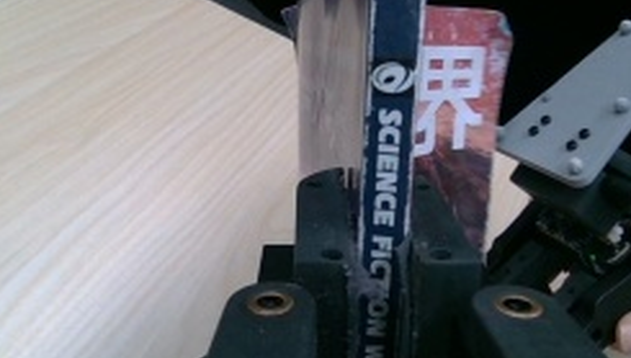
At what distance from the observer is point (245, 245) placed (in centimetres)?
38.3

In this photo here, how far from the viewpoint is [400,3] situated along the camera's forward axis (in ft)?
0.239

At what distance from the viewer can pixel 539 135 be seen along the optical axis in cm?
23.5

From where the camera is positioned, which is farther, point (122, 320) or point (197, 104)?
point (197, 104)

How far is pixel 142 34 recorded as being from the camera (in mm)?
515

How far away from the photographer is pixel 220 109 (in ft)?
1.534

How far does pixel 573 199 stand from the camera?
230 millimetres

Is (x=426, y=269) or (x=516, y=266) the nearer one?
(x=426, y=269)

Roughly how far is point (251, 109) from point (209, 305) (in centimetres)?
18.9

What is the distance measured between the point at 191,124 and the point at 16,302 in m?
0.187

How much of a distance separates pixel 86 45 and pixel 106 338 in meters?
0.282

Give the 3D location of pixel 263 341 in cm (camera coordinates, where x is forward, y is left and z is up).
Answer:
(6.6, 0.6, -1.9)

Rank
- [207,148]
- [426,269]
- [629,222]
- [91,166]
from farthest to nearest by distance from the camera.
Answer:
[207,148], [91,166], [629,222], [426,269]

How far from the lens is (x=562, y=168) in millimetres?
222

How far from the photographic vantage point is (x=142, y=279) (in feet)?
1.147

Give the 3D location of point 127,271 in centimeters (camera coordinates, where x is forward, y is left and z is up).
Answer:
(35.1, 11.9, -5.9)

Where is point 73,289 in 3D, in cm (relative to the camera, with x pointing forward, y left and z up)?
(33.4, 14.6, -6.7)

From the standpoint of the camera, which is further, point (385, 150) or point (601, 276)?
point (601, 276)

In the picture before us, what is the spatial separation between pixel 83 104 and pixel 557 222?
35.5 centimetres

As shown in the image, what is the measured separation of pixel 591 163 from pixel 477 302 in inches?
6.61

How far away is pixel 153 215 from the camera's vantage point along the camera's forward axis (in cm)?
38.3

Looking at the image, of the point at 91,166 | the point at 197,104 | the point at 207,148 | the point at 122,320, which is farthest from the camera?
the point at 197,104

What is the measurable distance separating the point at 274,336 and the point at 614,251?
0.710 ft
